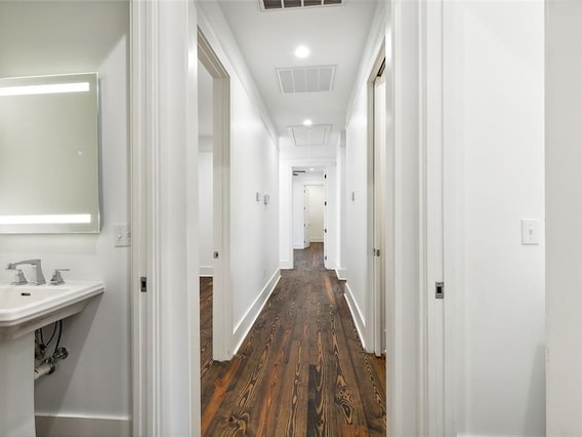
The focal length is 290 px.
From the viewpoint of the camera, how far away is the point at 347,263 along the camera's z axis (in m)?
4.24

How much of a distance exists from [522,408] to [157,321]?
166cm

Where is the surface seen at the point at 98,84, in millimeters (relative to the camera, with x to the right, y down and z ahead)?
(-951, -662, 1403)

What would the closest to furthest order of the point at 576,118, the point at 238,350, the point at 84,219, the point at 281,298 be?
1. the point at 576,118
2. the point at 84,219
3. the point at 238,350
4. the point at 281,298

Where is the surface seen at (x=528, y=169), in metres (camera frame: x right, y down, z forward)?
(1.05, -0.22, 1.33)

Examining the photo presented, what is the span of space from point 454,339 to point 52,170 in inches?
81.0

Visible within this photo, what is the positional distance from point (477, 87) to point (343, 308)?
3050mm

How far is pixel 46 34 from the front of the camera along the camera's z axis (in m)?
1.44

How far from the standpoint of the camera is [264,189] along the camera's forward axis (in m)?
4.09

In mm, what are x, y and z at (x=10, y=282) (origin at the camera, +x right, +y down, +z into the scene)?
(-1417, 323, 1416)

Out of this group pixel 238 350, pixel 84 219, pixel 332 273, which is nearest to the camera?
pixel 84 219

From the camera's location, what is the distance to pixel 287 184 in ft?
21.0

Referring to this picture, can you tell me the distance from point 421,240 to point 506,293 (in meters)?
0.50

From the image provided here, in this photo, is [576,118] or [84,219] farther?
[84,219]

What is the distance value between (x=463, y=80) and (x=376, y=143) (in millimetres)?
1315

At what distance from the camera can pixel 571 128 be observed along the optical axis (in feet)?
1.16

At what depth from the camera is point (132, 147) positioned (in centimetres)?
126

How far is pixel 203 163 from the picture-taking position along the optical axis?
5380 mm

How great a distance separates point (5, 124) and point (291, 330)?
108 inches

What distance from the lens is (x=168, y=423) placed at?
1279mm

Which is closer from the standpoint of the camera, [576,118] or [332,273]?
[576,118]

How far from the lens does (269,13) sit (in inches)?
80.3

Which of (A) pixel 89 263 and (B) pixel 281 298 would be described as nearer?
(A) pixel 89 263
